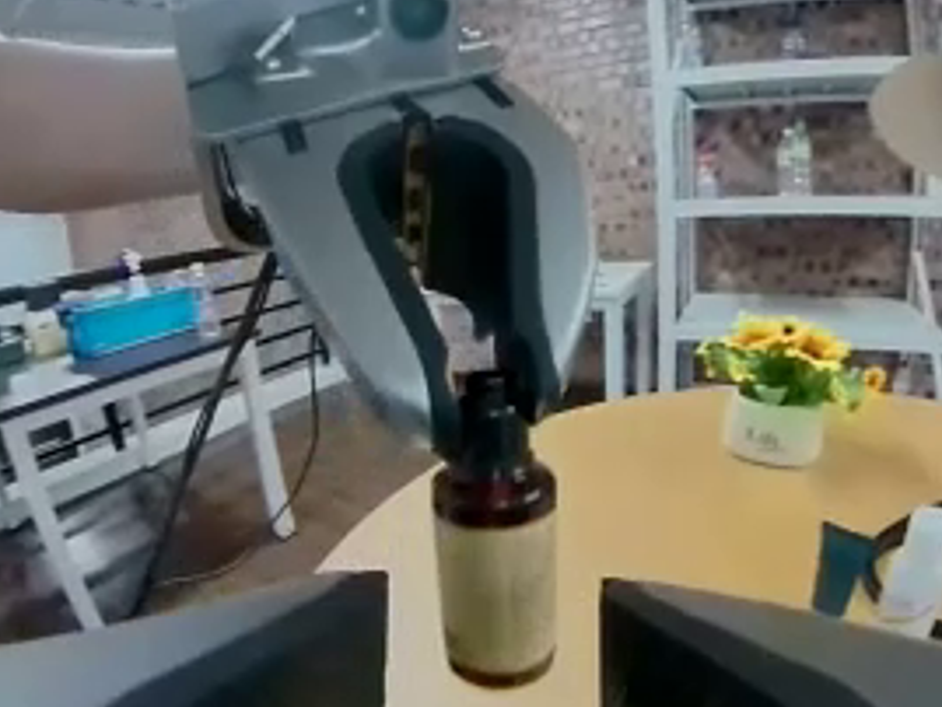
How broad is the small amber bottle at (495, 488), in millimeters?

24 mm

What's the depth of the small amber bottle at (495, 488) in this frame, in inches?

4.1 in

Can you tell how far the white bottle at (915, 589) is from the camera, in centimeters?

25.3 cm

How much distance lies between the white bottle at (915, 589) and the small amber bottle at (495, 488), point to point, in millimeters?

323 mm

